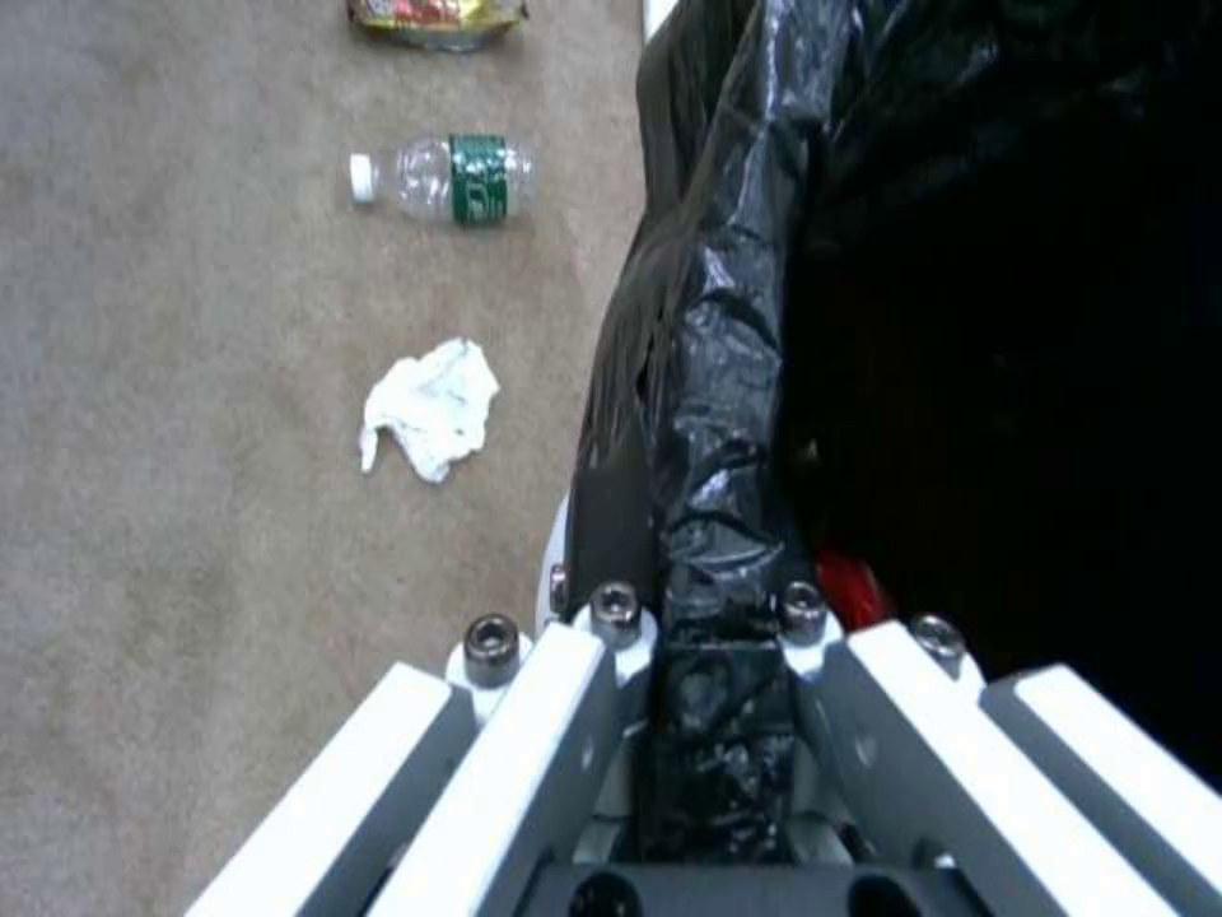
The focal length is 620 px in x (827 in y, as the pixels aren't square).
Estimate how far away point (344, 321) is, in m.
0.549
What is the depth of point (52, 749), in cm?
38.8
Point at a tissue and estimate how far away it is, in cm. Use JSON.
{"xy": [430, 406], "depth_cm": 53.0}
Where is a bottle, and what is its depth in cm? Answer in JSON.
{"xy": [444, 178], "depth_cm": 58.1}
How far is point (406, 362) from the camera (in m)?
0.547
